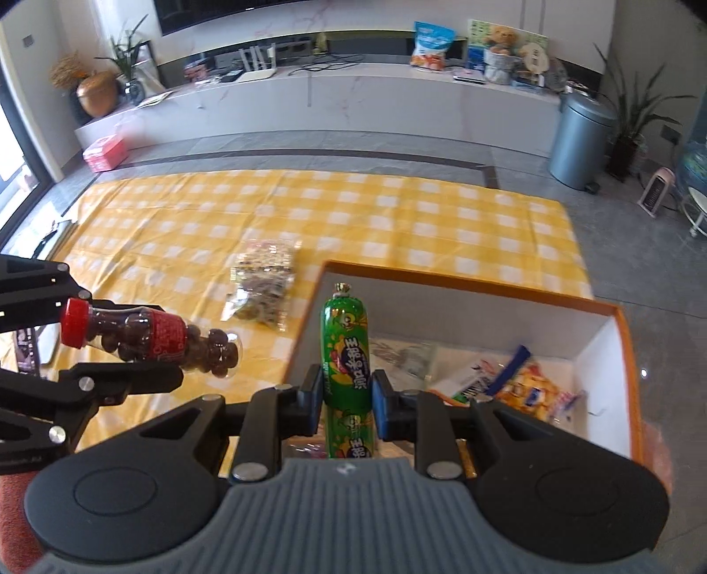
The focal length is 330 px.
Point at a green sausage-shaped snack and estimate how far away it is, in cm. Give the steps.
Location: (346, 353)
Opposite edges: (322, 371), (370, 369)
Size in the image = √((370 - 322)² + (371 - 369)²) = 48 px
Physical size ≈ 2.0 cm
Depth = focal length × physical size / size in the image = 330 × 2.0 / 48 = 13.8 cm
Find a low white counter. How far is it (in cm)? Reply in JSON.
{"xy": [332, 102], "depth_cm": 136.4}
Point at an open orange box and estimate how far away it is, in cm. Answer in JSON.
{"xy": [469, 287], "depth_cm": 27.4}
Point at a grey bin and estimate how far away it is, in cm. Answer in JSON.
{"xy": [579, 141], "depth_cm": 100.6}
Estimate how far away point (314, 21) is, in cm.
122.3
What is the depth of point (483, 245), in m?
0.443
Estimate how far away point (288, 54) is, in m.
1.372
